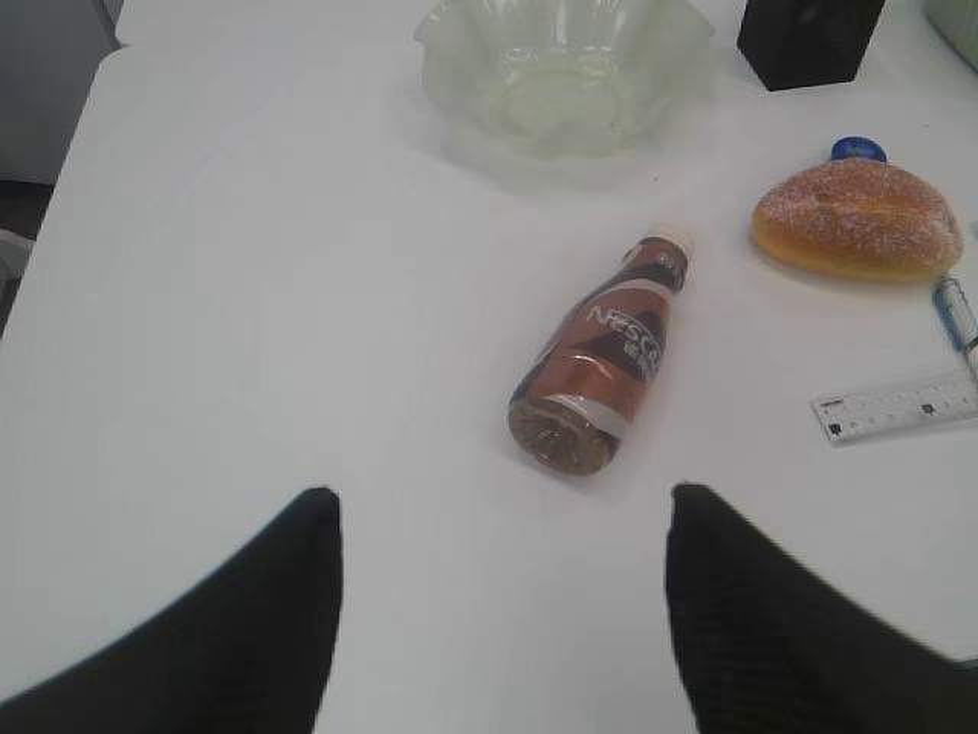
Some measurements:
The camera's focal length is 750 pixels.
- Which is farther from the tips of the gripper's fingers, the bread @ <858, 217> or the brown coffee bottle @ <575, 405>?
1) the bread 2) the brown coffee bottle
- 1) the bread
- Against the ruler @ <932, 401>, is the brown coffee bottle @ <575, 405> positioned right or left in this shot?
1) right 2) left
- 2) left
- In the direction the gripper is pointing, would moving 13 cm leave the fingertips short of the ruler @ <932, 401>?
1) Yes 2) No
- 1) Yes
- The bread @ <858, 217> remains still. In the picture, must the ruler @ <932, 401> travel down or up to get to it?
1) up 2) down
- 1) up
